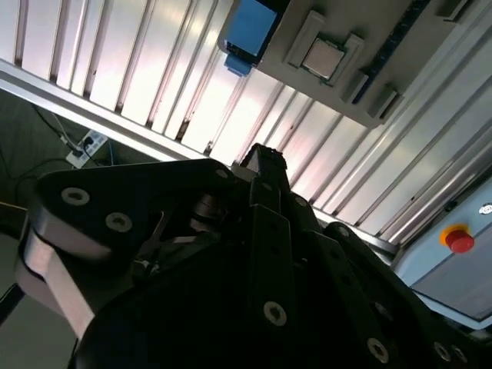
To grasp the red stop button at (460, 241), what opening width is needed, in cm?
It's about 3.1 cm across.
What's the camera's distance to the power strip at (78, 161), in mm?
Roughly 1359 mm.
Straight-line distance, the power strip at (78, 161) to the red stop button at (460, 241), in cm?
Approximately 142.3 cm.
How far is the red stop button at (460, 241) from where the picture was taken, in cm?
About 37.9 cm from the camera.
